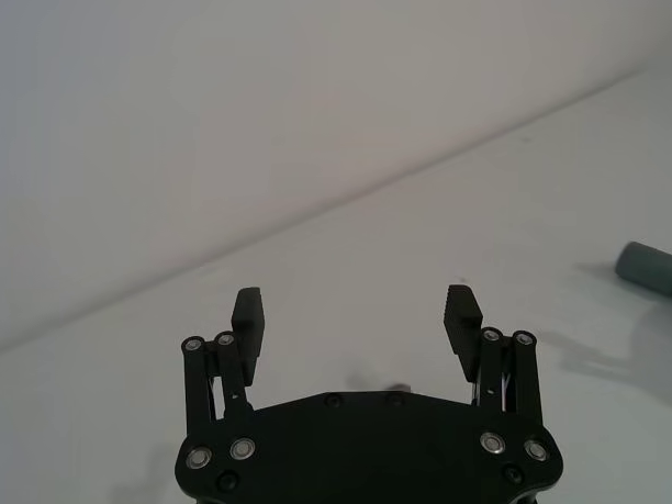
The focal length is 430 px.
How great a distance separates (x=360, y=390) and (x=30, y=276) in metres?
0.255

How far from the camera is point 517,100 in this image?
569 mm

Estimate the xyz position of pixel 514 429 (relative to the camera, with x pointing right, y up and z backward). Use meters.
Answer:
(0.042, -0.042, -0.100)

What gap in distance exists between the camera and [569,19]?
0.540m

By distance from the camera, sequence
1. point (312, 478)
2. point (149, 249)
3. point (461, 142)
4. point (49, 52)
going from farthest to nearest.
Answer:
point (461, 142)
point (149, 249)
point (49, 52)
point (312, 478)

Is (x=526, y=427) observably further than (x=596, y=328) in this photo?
No

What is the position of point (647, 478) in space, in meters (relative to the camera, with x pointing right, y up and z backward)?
(0.157, -0.114, -0.215)

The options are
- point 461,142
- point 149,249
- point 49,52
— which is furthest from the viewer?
point 461,142

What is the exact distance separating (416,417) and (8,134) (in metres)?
0.303

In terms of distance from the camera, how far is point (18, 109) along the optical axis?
268 millimetres

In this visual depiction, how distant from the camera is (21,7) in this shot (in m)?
0.248

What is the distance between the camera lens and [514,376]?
0.132 metres

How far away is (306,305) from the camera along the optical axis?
33.4 cm

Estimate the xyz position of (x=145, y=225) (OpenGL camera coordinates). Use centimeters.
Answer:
(-15.5, 2.2, -35.2)

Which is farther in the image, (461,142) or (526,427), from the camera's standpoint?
(461,142)

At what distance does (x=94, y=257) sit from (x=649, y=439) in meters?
0.387

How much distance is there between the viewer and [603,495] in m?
0.210

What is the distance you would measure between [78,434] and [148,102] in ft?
0.737

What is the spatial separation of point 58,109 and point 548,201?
1.394 ft

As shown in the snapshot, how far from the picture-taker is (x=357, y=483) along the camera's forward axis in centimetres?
8.9

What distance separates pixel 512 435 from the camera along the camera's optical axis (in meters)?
0.099

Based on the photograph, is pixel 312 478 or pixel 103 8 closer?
pixel 312 478

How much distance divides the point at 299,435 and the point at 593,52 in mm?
710
